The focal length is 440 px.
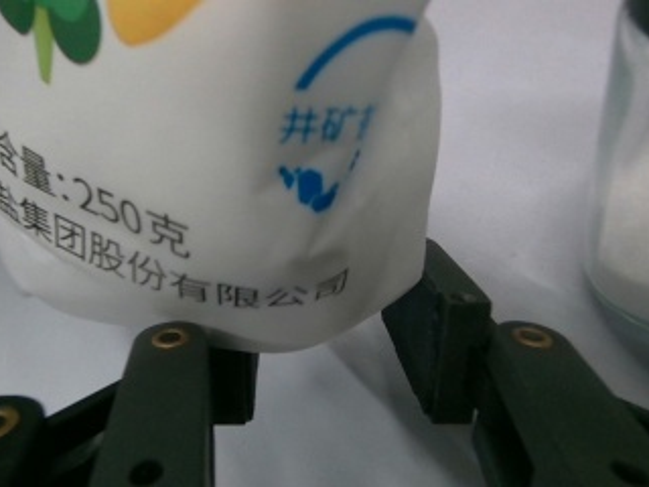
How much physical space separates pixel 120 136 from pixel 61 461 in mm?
47

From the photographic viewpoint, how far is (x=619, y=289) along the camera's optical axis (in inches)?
3.99

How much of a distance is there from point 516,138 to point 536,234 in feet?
0.11

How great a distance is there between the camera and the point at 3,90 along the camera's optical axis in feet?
0.19

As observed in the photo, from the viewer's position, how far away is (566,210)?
0.385ft

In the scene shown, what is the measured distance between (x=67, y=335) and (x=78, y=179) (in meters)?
0.12

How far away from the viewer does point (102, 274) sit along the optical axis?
7.1cm

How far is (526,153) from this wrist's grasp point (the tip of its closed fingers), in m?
0.07

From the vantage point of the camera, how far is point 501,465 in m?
0.07

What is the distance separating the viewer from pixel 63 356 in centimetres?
15.1

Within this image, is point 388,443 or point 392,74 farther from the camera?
point 388,443

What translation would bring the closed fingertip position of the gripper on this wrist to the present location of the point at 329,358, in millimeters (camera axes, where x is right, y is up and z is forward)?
(2, -24, 4)

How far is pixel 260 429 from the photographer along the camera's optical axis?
11.2 cm

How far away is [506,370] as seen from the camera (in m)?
0.07

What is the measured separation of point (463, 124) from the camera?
0.15 m

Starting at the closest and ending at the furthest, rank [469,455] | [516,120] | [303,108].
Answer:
[303,108]
[469,455]
[516,120]

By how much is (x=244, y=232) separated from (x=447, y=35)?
0.15 metres

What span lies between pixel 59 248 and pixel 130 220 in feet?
0.06

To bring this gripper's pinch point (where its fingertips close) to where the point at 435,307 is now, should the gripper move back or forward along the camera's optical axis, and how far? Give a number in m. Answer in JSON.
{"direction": "back", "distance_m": 0.037}

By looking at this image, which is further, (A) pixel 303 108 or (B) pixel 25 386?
(B) pixel 25 386

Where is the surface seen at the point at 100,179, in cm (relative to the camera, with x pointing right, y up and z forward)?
(-3.2, 0.9, 6.1)

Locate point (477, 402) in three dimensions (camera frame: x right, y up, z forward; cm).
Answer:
(2.5, -2.6, 7.4)

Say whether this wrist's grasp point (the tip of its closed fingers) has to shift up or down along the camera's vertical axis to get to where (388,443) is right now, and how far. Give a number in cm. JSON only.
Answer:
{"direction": "down", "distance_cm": 3.9}

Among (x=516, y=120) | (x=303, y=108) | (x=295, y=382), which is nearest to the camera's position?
(x=303, y=108)

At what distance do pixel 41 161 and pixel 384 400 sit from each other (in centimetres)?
8.7

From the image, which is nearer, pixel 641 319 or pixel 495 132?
pixel 641 319

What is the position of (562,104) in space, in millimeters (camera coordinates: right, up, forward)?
(71, 42, 137)
